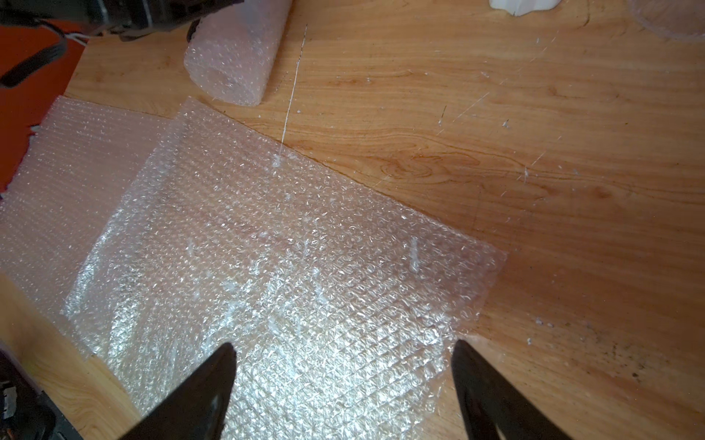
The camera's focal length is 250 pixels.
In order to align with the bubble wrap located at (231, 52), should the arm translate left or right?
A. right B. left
B.
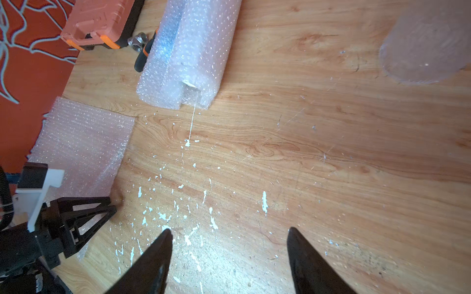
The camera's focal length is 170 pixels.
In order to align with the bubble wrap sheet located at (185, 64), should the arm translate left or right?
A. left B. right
A.
